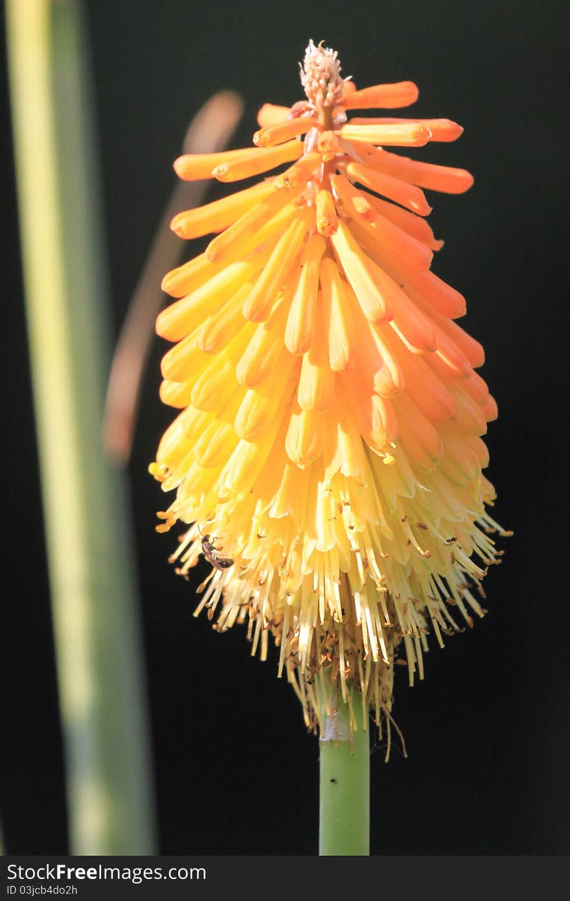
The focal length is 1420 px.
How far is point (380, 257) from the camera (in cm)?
26.8
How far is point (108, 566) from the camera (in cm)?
23.5
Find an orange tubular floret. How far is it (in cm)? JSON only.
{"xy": [416, 170], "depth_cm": 26.1}
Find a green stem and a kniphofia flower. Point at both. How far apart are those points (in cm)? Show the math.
Green stem: at (344, 788), depth: about 25.7 cm
Kniphofia flower: at (329, 398), depth: about 25.1 cm
Difference in the image plane: about 7.0 cm
Depth difference = 25.7 - 25.1 = 0.6 cm
Total distance = sqrt(difference in the image plane^2 + depth difference^2) = sqrt(7.0^2 + 0.6^2) = 7.0 cm
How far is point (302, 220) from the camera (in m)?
0.26
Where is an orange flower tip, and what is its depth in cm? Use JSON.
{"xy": [382, 96], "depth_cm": 26.4}
